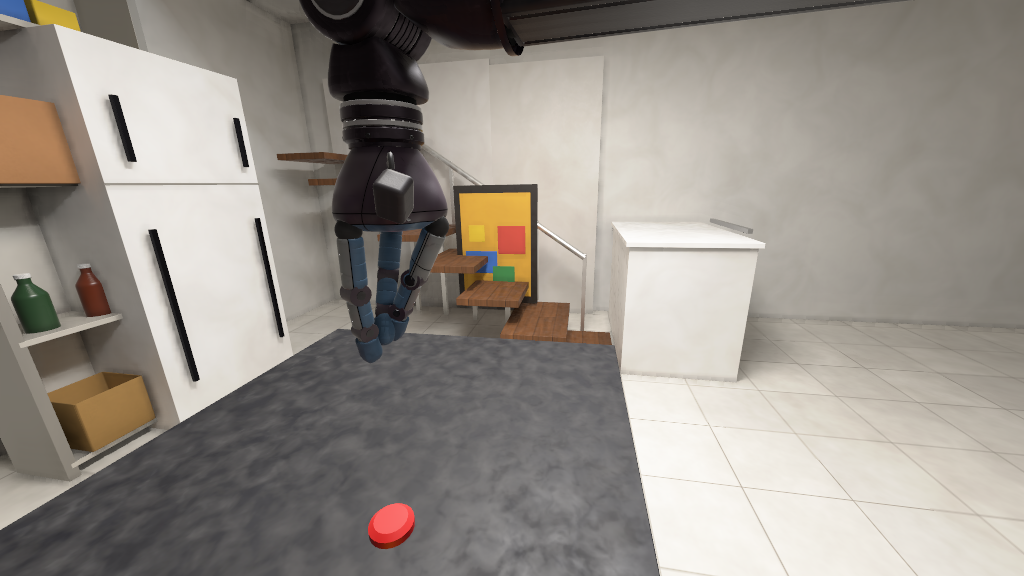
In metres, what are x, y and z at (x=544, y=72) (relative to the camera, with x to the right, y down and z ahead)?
(0.271, -1.794, 3.003)

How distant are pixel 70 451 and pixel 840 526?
3151 millimetres

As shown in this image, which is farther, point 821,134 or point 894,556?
point 821,134

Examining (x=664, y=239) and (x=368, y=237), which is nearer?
(x=664, y=239)

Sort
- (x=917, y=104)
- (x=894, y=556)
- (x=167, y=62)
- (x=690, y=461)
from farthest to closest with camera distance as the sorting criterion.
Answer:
(x=917, y=104) → (x=167, y=62) → (x=690, y=461) → (x=894, y=556)

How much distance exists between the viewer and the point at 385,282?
1.052 feet

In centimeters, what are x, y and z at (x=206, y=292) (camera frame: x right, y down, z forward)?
(-168.8, 2.5, 199.3)

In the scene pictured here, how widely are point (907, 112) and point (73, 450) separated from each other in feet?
18.118

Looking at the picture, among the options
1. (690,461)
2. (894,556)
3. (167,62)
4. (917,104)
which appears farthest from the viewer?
(917,104)

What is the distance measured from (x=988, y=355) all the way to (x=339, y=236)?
4185 millimetres

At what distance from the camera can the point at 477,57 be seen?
3.156m

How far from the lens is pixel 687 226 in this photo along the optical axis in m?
2.806

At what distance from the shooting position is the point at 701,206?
3.152m

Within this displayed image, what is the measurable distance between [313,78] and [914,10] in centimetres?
484.7

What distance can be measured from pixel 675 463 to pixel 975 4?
3.790 m

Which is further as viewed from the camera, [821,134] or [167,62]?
[821,134]

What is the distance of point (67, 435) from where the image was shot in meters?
1.647

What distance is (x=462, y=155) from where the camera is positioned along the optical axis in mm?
3312

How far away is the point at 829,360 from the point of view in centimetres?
251.1

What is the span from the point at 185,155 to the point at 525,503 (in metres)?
2.379

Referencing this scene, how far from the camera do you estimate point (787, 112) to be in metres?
2.854

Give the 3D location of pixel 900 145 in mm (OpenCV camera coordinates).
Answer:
(2993, -1098, 2779)

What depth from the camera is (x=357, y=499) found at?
577 mm
